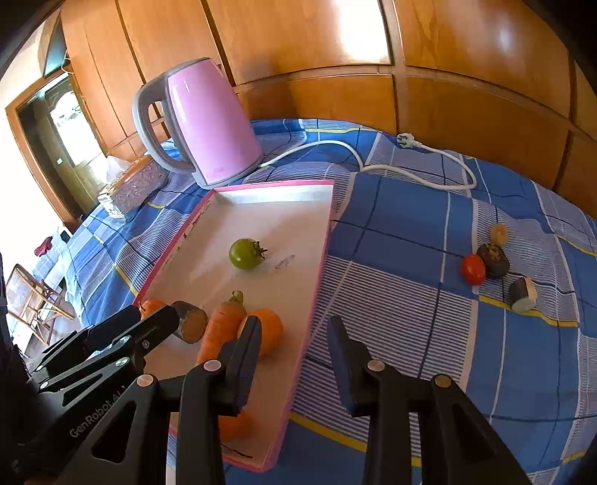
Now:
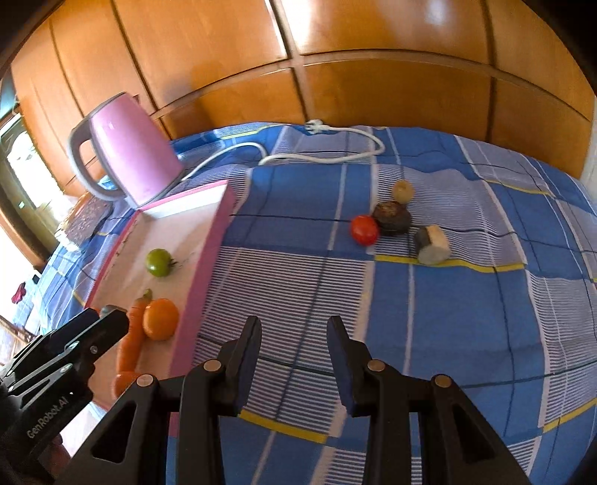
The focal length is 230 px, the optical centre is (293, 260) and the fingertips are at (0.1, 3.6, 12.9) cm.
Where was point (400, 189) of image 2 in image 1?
[499, 233]
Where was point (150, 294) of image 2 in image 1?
[241, 297]
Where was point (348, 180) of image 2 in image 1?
[452, 211]
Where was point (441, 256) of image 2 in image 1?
[528, 306]
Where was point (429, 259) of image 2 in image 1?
[519, 308]
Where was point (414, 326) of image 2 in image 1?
[503, 367]
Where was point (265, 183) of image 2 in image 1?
[370, 193]
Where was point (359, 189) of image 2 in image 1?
[462, 223]
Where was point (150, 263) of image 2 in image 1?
[236, 256]
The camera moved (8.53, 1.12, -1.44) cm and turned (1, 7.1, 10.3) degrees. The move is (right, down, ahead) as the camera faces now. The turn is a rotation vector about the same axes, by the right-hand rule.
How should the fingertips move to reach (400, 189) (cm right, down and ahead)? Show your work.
Match in image 1: (499, 233)
Lens distortion: too large to triangulate
Depth by eye ≈ 22.6 cm
Right of the camera ≈ 11.7 cm
Down from the camera ≈ -7.8 cm
From the fingertips = (right, down, depth) - fingertips = (11.7, -7.8, 22.6) - (0.1, 3.6, 12.9) = (11.6, -11.4, 9.7) cm
Is that point where the fingertips would close? no
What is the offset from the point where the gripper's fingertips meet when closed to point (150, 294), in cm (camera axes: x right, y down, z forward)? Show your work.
Match in image 1: (241, 297)
Lens distortion: too large to triangulate
Depth by eye ≈ 20.6 cm
Right of the camera ≈ -15.0 cm
Down from the camera ≈ 3.6 cm
From the fingertips = (right, down, depth) - fingertips = (-15.0, 3.6, 20.6) - (0.1, 3.6, 12.9) = (-15.1, 0.0, 7.7) cm
Is that point where the fingertips would close? no
